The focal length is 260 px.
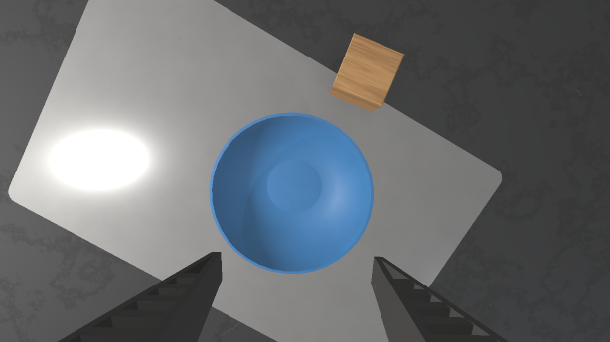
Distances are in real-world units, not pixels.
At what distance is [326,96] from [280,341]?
337 mm

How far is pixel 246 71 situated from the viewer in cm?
31.6

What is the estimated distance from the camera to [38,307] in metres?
0.365

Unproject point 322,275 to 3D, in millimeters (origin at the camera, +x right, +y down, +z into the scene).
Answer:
(24, 139, 347)

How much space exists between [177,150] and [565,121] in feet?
1.580

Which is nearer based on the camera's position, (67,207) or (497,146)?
(497,146)

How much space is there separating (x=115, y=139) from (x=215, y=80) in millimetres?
148

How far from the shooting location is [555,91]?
0.310m

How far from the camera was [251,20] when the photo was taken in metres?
0.309

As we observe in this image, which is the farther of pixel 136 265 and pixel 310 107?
pixel 136 265

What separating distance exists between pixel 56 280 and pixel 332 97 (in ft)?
1.464

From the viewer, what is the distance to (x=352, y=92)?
10.35 inches

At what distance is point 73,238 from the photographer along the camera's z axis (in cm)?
35.0

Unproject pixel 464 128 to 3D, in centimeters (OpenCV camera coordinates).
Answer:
(19.7, -5.3, 31.9)

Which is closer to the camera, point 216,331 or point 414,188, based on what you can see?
point 414,188

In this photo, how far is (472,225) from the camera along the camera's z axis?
0.334 metres

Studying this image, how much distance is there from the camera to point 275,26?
30.9 centimetres
